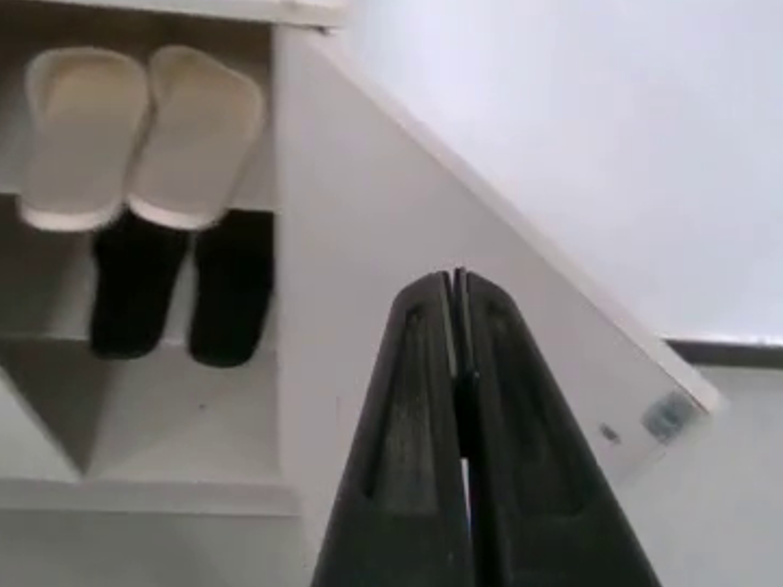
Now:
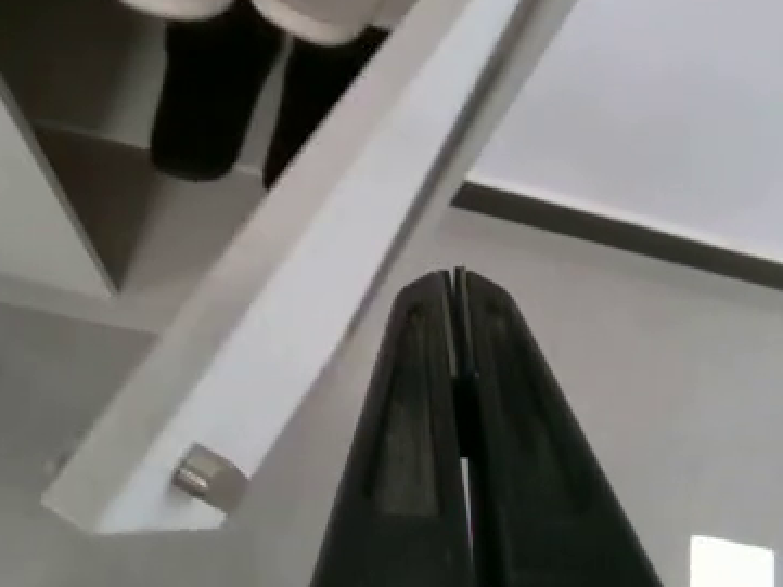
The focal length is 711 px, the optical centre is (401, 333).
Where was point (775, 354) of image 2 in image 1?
[711, 426]
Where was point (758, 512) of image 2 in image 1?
[733, 582]
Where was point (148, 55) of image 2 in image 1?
[82, 265]
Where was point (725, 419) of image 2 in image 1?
[678, 496]
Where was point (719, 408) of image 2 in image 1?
[670, 487]
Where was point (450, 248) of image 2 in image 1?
hidden
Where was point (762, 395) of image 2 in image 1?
[708, 467]
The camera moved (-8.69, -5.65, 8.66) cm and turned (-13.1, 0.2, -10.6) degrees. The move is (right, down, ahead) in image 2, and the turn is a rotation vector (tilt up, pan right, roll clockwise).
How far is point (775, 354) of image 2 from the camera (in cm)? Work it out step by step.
In image 1: (711, 426)
Lens distortion: small
Corrected for the turn = (711, 426) rotated by (13.1, -0.2, 10.6) degrees = (697, 318)
Disparity in x = 697 − 775 = -78 px
Pixels from centre = 697 − 401 = 296 px
Depth = (focal length × move right − pixels from centre × move ahead) ÷ disparity = (711 × (-8.69) − 296 × 8.66) ÷ (-78) = (-6178.59 − 2563.36) ÷ (-78) = -8741.95 ÷ (-78) = 112.1 cm
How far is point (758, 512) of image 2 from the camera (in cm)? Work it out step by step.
In image 1: (733, 582)
Lens distortion: small
Corrected for the turn = (733, 582) rotated by (13.1, -0.2, 10.6) degrees = (677, 463)
Disparity in x = 677 − 758 = -81 px
Pixels from centre = 677 − 401 = 276 px
Depth = (focal length × move right − pixels from centre × move ahead) ÷ disparity = (711 × (-8.69) − 276 × 8.66) ÷ (-81) = (-6178.59 − 2390.16) ÷ (-81) = -8568.75 ÷ (-81) = 105.8 cm
